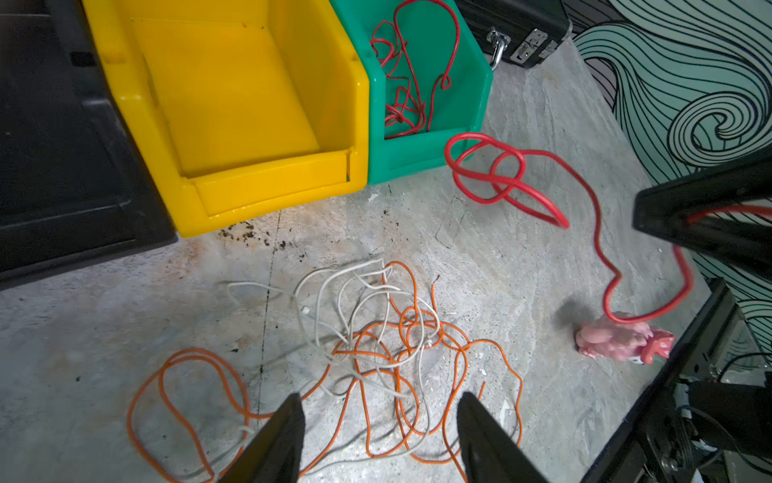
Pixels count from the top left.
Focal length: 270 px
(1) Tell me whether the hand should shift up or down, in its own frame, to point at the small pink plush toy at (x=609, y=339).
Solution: down
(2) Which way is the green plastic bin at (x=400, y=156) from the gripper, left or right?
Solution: right
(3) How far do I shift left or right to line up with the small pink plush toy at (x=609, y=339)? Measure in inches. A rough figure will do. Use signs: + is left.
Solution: -8
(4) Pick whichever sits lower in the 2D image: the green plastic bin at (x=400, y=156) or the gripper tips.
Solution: The gripper tips.
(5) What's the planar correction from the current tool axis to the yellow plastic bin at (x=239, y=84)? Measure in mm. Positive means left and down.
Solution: 107, -100
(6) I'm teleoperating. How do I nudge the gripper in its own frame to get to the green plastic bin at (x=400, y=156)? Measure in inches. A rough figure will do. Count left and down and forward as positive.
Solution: -1, -2, 6
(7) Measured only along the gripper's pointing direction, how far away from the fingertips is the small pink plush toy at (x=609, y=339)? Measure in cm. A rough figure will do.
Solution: 12
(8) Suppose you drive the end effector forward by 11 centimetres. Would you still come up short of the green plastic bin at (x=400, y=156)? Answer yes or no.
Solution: Yes.
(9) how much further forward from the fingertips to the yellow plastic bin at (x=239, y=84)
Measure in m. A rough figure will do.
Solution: 0.18
